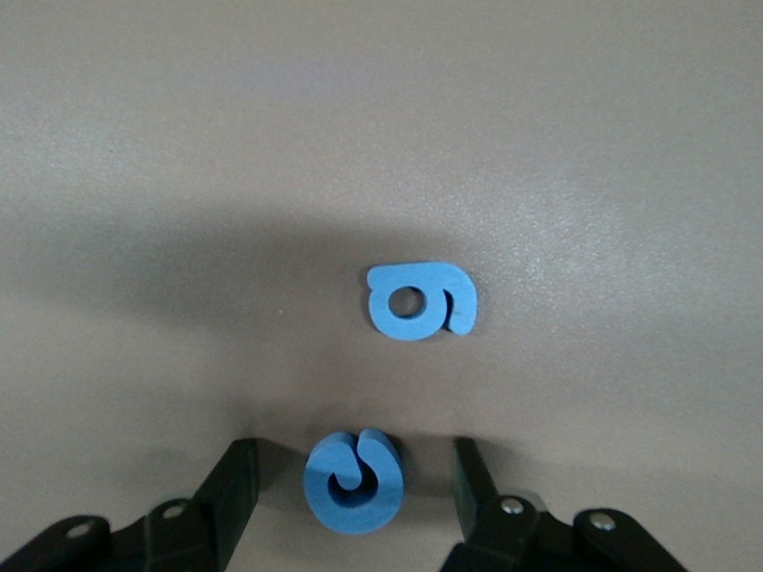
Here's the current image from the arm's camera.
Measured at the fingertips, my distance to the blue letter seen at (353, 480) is 2.0 cm.
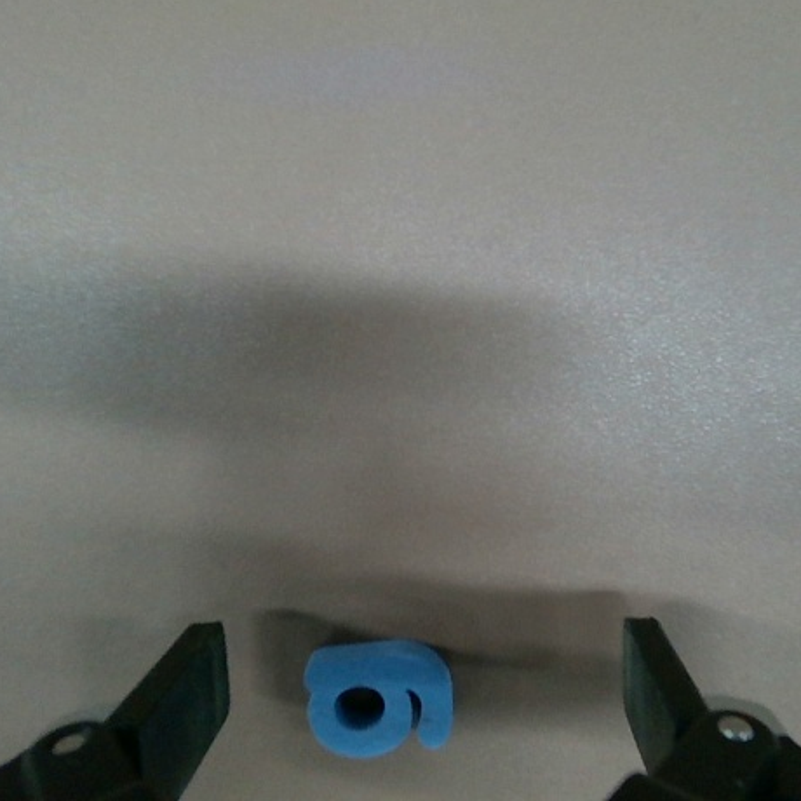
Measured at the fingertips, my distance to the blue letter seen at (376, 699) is 1.9 cm.
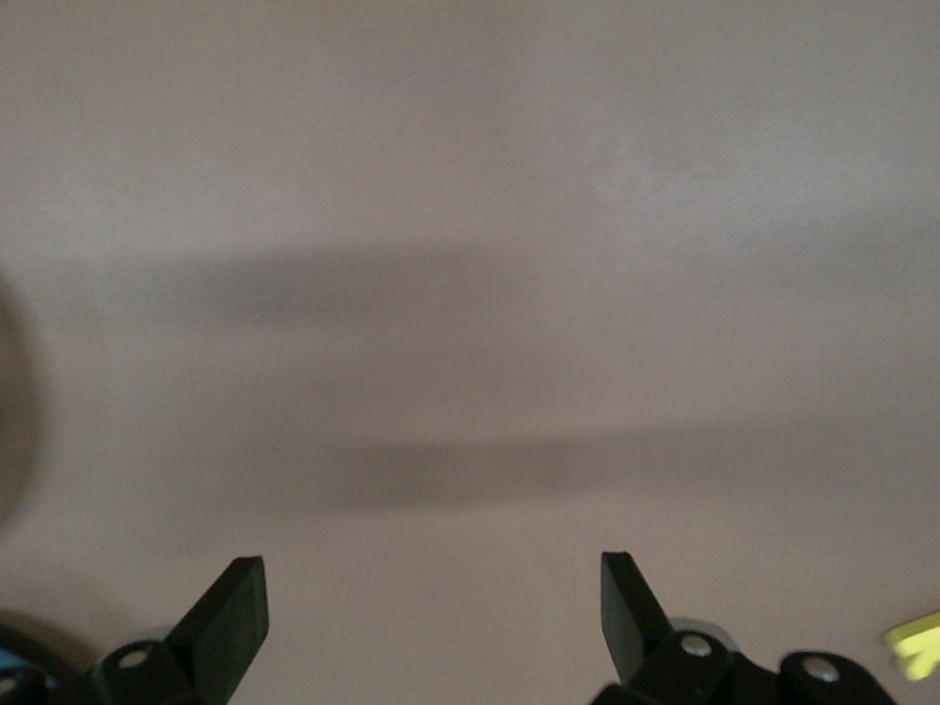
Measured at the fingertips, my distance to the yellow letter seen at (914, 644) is 23.9 cm.
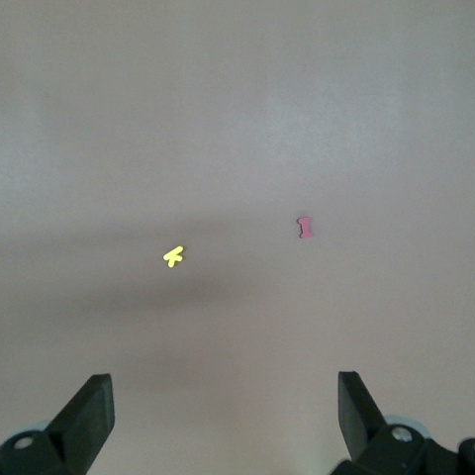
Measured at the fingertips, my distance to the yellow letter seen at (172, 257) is 44.9 cm.
